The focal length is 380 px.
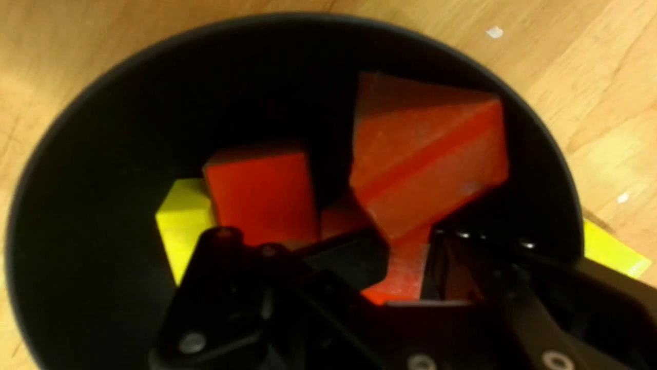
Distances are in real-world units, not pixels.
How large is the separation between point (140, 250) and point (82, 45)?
3.21 inches

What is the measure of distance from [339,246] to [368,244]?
0.014m

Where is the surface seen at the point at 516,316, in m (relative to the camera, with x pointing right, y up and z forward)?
(0.040, -0.028, 0.080)

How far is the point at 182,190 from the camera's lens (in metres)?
0.140

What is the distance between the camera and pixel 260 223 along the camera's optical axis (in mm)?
134

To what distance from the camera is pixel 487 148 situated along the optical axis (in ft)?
0.393

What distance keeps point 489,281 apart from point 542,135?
0.048m

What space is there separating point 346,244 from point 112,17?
0.121 metres

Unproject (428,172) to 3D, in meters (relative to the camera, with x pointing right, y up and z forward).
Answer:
(0.031, 0.005, 0.120)

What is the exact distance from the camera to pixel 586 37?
155 millimetres

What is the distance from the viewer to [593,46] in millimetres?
156

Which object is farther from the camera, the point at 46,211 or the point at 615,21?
the point at 615,21

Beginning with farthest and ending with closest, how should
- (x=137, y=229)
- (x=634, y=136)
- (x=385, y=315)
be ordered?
(x=634, y=136)
(x=137, y=229)
(x=385, y=315)

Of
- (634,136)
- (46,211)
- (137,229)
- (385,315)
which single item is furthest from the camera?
(634,136)

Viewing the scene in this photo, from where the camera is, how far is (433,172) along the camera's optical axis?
0.120 metres

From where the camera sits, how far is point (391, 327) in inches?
3.00

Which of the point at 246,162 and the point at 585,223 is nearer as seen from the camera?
the point at 246,162

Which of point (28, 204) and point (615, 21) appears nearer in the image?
point (28, 204)

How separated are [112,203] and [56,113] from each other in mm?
54

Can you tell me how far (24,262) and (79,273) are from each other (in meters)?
0.022

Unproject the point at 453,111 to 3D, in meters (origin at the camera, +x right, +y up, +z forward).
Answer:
(0.038, 0.024, 0.117)

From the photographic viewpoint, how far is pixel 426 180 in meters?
0.121

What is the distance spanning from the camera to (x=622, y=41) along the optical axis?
156mm
